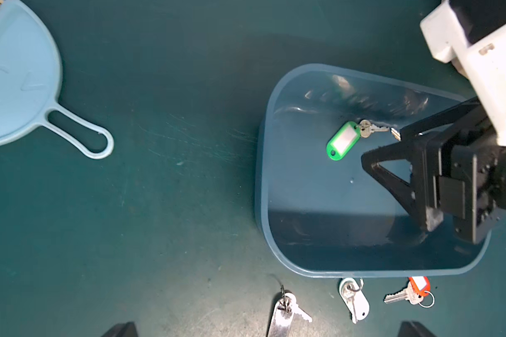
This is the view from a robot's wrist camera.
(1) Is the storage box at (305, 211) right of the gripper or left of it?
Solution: right
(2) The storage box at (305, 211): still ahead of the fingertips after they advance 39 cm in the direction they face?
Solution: Nope.
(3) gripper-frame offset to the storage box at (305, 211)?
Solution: Right 3.8 cm, then down 8.1 cm, then forward 17.3 cm.
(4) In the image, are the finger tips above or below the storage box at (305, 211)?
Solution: Below.
